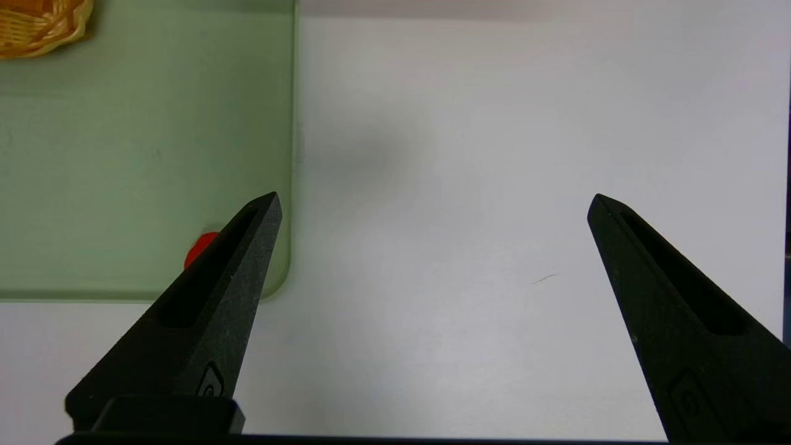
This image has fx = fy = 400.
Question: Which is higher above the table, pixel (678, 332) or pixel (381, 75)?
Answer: pixel (678, 332)

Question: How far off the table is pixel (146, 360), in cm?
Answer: 25.1

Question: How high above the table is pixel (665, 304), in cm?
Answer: 24.5

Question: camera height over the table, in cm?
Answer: 31.9

